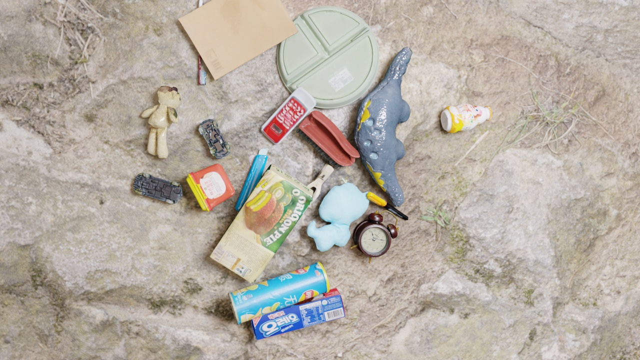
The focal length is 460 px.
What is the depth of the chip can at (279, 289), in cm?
99.5
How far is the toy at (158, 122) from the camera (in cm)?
98.2
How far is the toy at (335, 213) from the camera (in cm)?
103.1
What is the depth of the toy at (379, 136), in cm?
101.7
